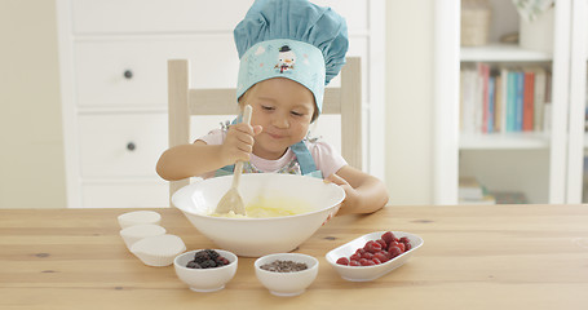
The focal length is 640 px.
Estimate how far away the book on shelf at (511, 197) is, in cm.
262.3
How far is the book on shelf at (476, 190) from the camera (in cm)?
256.2
